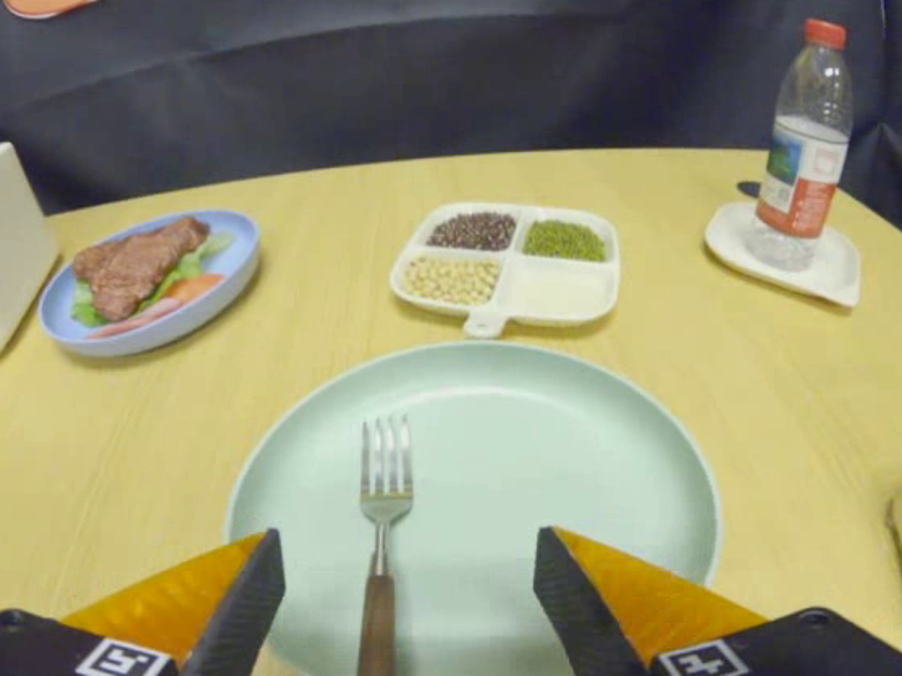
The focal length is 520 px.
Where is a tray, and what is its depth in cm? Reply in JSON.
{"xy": [552, 293], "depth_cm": 34.8}
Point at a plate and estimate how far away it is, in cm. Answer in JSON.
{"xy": [552, 447], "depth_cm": 24.1}
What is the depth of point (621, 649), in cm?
7.5
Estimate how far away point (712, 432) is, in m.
0.24
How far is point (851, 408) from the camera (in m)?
0.23
